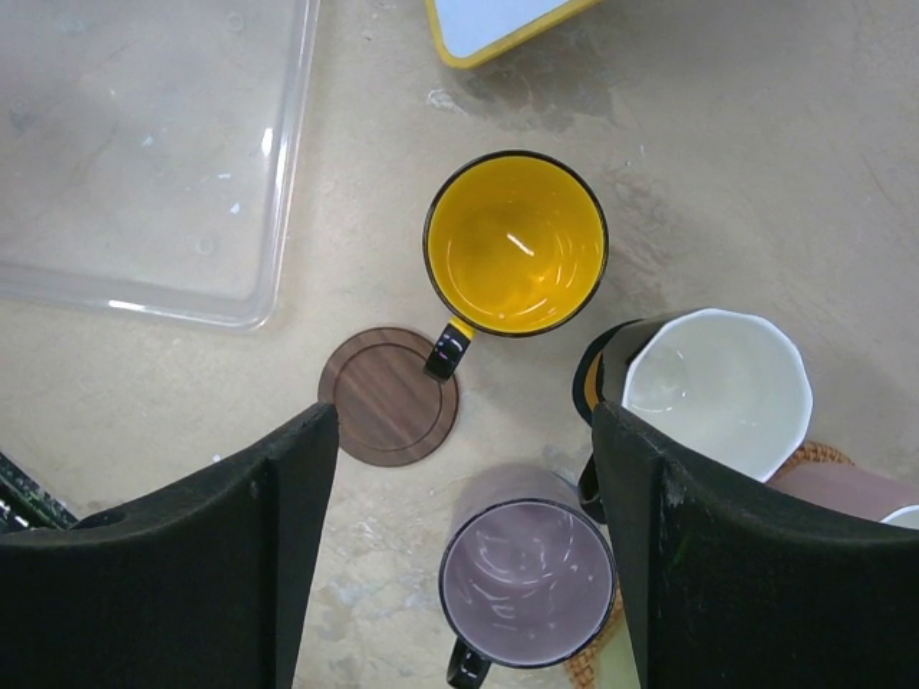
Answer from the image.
Query: Does reaching the dark brown coaster located at (397,415) mean moving the hand left or right?
Result: left
Query: Gripper pointing at the yellow cup located at (514,226) with under 5 centimeters of offset from its axis?
Result: no
Query: The dark brown coaster located at (397,415): how far in front of the fingers, along the direction the hand points in centimeters?
Result: 11.4
Query: Is the gripper going to be short of the yellow cup located at (514,226) even after moving 40 centimeters in the direction it points?
Result: no
